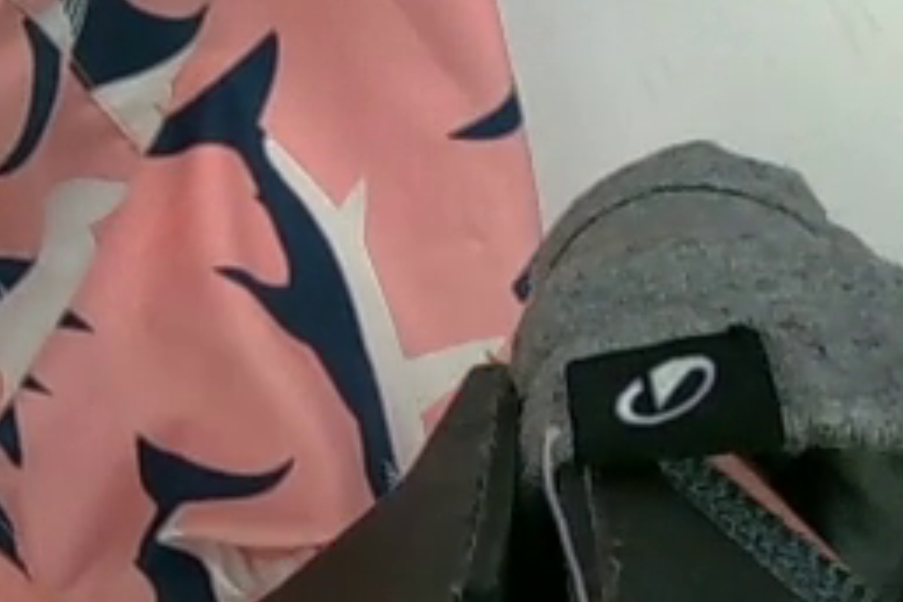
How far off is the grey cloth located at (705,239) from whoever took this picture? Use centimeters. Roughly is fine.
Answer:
approximately 14 centimeters
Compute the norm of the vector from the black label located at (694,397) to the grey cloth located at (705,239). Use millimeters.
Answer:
approximately 32 millimeters
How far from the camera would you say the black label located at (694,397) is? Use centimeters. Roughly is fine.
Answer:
approximately 11 centimeters
